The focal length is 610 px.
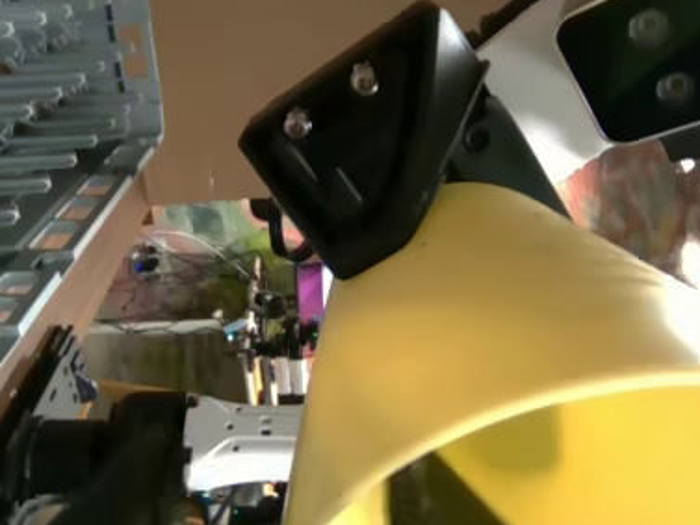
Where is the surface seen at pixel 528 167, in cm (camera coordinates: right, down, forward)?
(5.0, -2.7, 17.6)

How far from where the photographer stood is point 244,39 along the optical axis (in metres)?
0.880

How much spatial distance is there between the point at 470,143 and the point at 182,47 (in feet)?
2.684

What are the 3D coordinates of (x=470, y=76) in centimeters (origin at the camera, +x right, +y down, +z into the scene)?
(2.9, -4.5, 14.8)

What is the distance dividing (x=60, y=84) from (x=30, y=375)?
0.897ft

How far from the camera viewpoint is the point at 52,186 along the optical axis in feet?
1.658

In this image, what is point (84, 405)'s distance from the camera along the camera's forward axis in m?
0.620

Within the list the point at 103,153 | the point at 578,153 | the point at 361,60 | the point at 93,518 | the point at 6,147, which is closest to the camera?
the point at 93,518

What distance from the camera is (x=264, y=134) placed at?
0.151m

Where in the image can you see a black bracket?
(385, 154)

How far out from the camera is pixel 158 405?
0.490m

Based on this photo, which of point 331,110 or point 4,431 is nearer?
point 331,110

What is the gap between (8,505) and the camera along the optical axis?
0.452 m

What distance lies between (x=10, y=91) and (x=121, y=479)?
0.436m

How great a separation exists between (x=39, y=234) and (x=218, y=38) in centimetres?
54.3

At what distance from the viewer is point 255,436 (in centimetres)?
47.4

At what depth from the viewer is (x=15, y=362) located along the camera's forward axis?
20.33 inches

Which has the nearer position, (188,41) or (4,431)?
(4,431)
